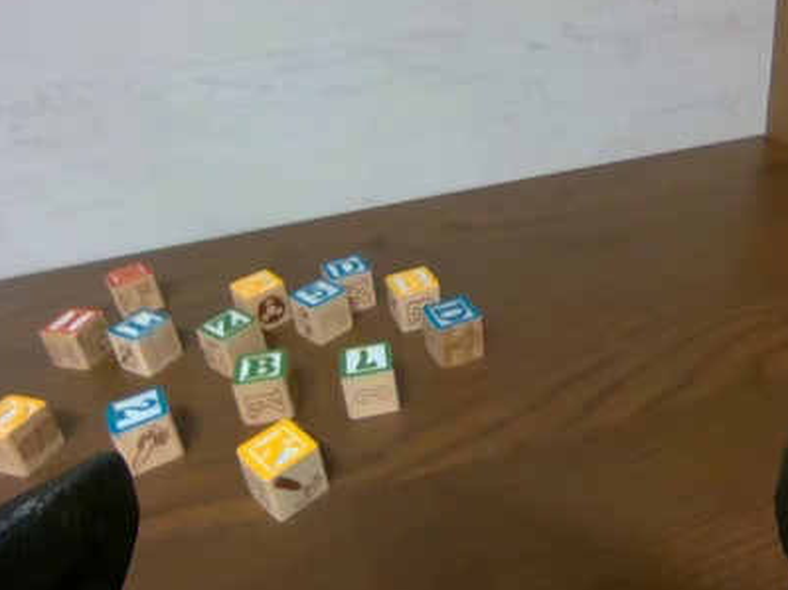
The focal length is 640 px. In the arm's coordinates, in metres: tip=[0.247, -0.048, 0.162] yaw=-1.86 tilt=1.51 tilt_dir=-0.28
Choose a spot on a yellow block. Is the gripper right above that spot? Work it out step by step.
Yellow block: pixel (283, 442)
Going straight down, the gripper lands: below the image
Error right in the image ~ -0.098 m
Error up in the image ~ 0.169 m
Image right, in the arm's axes = (cos(yaw), sin(yaw)) = (cos(-1.86), sin(-1.86)) = (-0.285, -0.958)
Image up, in the arm's axes = (-sin(yaw), cos(yaw)) = (0.958, -0.285)
Move = error right * image right + error up * image up = -0.098 * (-0.285, -0.958) + 0.169 * (0.958, -0.285) = (0.190, 0.046) m
Goal = tip + move = (0.247, -0.048) + (0.190, 0.046) = (0.437, -0.002) m
Distance to move = sqrt(0.190**2 + 0.046**2) = 0.195 m
Lined up (within 0.02 m)? 0.195 >= 0.02, so no
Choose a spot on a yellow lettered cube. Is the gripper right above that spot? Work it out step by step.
Yellow lettered cube: pixel (14, 433)
Going straight down, the gripper lands: below the image
Error right in the image ~ -0.249 m
Error up in the image ~ 0.190 m
Image right, in the arm's axes = (cos(yaw), sin(yaw)) = (cos(-1.86), sin(-1.86)) = (-0.285, -0.958)
Image up, in the arm's axes = (-sin(yaw), cos(yaw)) = (0.958, -0.285)
Move = error right * image right + error up * image up = -0.249 * (-0.285, -0.958) + 0.190 * (0.958, -0.285) = (0.253, 0.184) m
Goal = tip + move = (0.247, -0.048) + (0.253, 0.184) = (0.500, 0.136) m
Distance to move = sqrt(0.253**2 + 0.184**2) = 0.313 m
Lined up (within 0.02 m)? 0.313 >= 0.02, so no
